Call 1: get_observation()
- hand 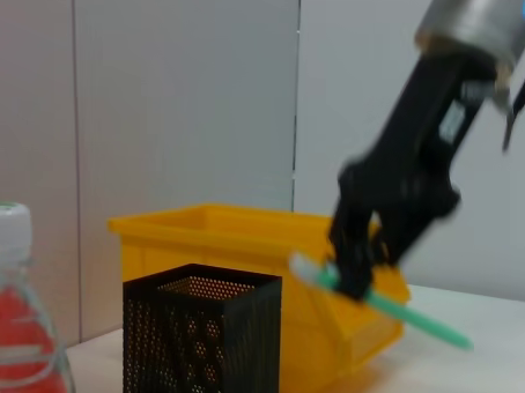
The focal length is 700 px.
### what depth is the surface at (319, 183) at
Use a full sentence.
The distance from the camera to the surface at (319, 183) is 94.5 cm.

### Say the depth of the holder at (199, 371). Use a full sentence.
From the lens, the holder at (199, 371) is about 39.4 cm away.

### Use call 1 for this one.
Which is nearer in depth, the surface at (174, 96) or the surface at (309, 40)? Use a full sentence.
Looking at the surface at (174, 96) and the surface at (309, 40), the camera sits closer to the surface at (174, 96).

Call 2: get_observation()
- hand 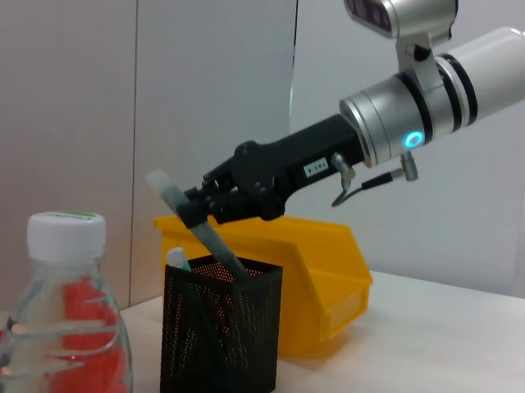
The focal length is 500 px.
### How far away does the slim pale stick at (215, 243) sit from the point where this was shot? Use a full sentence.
The camera sees the slim pale stick at (215, 243) at a depth of 40.0 cm.

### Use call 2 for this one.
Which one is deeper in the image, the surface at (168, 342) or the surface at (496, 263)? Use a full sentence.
As for the surface at (496, 263) and the surface at (168, 342), the farther away is the surface at (496, 263).

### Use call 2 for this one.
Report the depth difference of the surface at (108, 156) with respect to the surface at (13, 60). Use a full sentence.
The camera's distance to the surface at (108, 156) is greater than its distance to the surface at (13, 60) by 10.8 cm.

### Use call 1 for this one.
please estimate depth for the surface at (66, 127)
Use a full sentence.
The surface at (66, 127) is at a depth of 60.0 cm.

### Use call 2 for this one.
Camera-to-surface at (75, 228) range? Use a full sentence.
From where the picture was taken, the surface at (75, 228) is about 20.4 cm away.

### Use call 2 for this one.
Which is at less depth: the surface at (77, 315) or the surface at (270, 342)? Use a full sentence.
Measured from the camera, the closer of the surface at (77, 315) and the surface at (270, 342) is the surface at (77, 315).

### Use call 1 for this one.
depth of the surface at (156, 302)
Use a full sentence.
The range from the camera to the surface at (156, 302) is 40.2 cm.

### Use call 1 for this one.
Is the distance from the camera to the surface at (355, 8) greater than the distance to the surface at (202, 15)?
Yes

